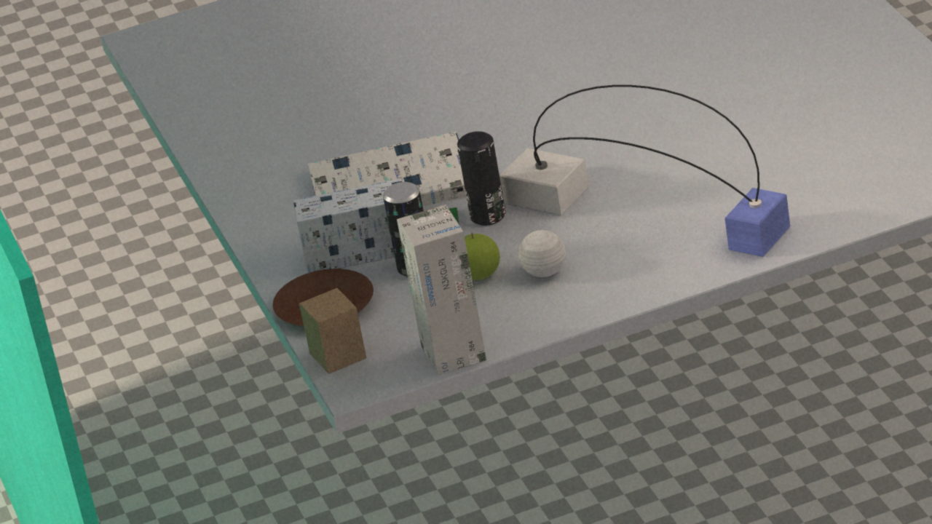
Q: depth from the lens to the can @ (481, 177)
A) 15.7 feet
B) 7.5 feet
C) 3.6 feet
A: A)
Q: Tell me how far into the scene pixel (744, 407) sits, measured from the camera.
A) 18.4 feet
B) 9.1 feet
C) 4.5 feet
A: A)
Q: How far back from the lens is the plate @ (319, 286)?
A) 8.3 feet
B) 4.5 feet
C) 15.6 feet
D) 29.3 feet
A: C)
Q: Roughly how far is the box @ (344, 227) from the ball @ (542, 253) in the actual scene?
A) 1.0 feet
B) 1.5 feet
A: A)
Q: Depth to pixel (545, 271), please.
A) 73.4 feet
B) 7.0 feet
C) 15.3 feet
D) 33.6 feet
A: C)
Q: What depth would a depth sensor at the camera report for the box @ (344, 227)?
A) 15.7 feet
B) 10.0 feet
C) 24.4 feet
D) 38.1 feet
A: A)
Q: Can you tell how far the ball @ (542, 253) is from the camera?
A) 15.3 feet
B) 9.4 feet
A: A)
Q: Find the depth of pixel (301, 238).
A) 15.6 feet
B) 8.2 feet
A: A)
